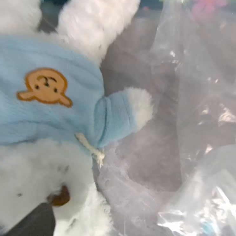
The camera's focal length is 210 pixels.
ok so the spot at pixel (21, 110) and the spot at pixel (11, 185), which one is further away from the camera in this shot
spot at pixel (21, 110)
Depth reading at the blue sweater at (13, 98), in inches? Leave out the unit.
7.1
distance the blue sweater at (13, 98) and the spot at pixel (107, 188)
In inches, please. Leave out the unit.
4.9
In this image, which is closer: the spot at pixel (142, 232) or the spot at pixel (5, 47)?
spot at pixel (5, 47)
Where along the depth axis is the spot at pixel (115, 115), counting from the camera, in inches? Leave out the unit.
8.0
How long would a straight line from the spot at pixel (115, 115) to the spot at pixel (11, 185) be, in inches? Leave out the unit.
3.6
